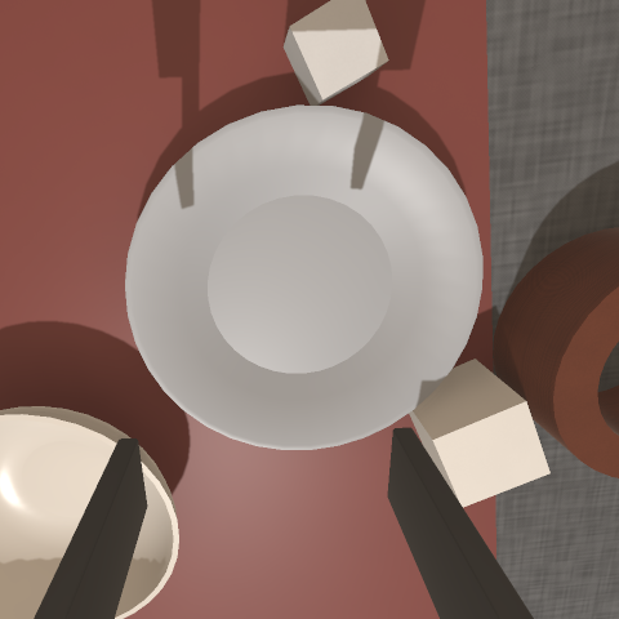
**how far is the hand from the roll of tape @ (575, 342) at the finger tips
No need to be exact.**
0.15 m.

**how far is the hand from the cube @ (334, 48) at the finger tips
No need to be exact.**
0.15 m.

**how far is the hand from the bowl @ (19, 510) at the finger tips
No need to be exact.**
0.22 m.

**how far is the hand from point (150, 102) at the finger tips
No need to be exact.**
0.16 m.

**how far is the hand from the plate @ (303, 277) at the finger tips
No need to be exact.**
0.12 m.

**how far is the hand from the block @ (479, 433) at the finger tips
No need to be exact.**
0.13 m.

